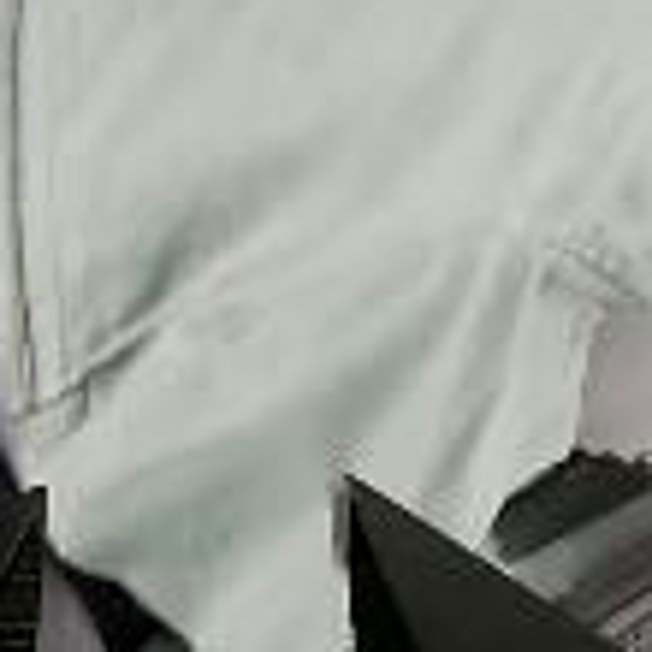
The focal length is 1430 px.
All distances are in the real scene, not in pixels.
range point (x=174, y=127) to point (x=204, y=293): 39 mm.
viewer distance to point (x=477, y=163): 330 mm.
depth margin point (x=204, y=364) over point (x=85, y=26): 73 mm.
